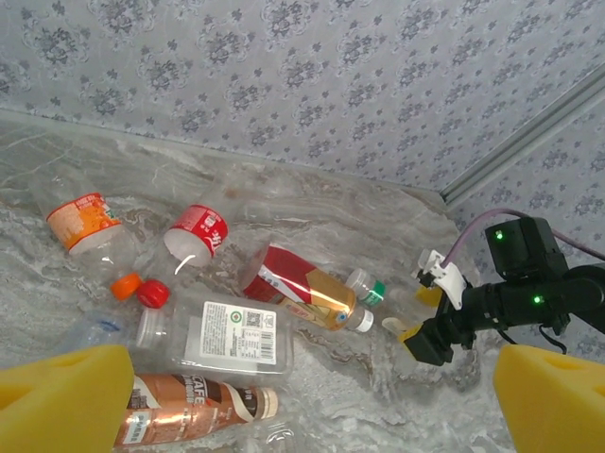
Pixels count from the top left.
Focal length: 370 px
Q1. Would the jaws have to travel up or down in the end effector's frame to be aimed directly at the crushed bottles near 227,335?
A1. down

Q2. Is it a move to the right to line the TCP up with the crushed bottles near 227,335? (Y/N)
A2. N

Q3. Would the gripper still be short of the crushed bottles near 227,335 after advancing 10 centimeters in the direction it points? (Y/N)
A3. Y

